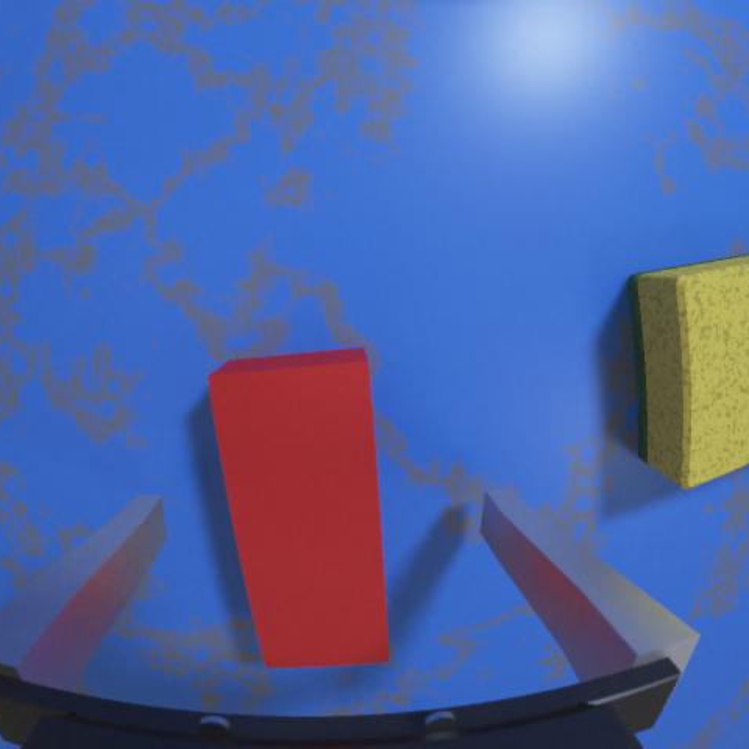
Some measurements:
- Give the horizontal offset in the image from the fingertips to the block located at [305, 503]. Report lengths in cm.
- Left 0.5cm.
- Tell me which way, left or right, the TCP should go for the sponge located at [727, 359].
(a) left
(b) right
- b
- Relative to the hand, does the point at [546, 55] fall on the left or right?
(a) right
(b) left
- a
